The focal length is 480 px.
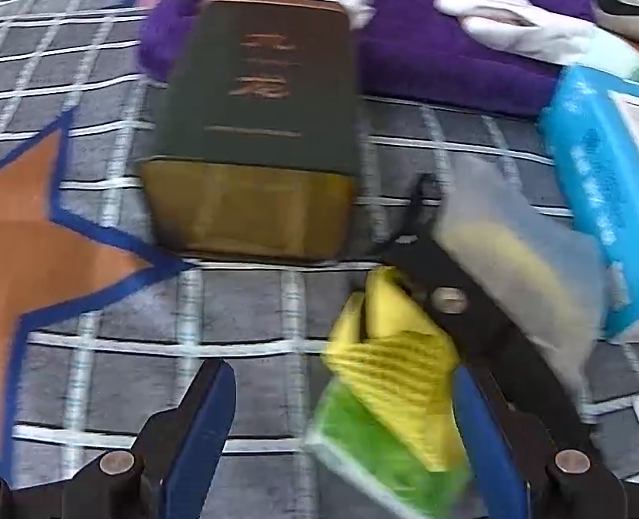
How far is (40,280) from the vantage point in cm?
18.2

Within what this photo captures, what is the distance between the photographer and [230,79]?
6.82 inches

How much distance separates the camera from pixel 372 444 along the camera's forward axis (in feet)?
0.48

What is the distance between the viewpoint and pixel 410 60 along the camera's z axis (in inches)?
9.86

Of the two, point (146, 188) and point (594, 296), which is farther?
point (594, 296)

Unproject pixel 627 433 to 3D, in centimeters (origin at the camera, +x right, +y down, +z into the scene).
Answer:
(14.4, 8.4, 18.0)

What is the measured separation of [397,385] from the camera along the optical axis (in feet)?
0.47

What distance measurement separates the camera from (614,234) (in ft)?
0.67

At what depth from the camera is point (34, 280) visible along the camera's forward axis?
18.2 centimetres

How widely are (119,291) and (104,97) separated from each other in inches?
4.89

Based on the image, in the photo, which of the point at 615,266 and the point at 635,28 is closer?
the point at 615,266

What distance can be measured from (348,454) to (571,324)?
107 mm

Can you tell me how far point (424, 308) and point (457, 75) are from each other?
0.16 metres

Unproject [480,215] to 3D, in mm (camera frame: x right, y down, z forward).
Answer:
(69, -19, 196)

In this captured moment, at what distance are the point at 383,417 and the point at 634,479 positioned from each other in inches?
5.41

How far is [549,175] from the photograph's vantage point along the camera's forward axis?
10.38 inches

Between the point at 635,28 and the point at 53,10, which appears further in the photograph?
the point at 635,28
